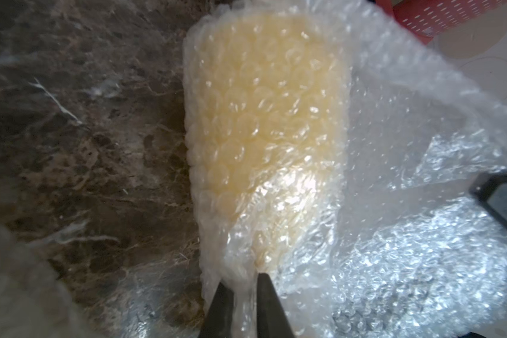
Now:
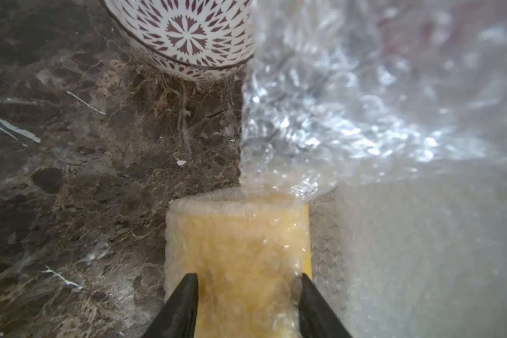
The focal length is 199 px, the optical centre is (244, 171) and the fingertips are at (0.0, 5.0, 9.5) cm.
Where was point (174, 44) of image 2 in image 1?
out of view
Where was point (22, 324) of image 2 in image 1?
out of view
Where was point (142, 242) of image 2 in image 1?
[157, 100]
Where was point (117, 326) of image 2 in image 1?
[121, 181]
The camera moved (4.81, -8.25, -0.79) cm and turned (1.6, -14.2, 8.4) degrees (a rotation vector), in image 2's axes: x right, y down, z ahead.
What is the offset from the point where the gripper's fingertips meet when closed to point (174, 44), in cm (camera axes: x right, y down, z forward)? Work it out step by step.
In image 1: out of view, so can't triangulate
Estimated depth ~ 16.3 cm
Right of the camera ~ -5.8 cm
Down from the camera ~ -9.8 cm
From the fingertips = (right, down, depth) - fingertips = (-5.8, -9.8, 16.3) - (0.0, 5.0, 9.5) = (-5.8, -14.8, 6.8) cm
Would the fingertips close on that exact spot? no
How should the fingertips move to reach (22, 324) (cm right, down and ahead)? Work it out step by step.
In image 1: out of view, so can't triangulate
Estimated depth ~ 12.0 cm
Right of the camera ~ -13.4 cm
Down from the camera ~ 8.6 cm
From the fingertips = (right, down, depth) - fingertips = (-13.4, 8.6, 12.0) - (0.0, 5.0, 9.5) = (-13.4, 3.6, 2.5) cm
Would the fingertips close on that exact spot? no
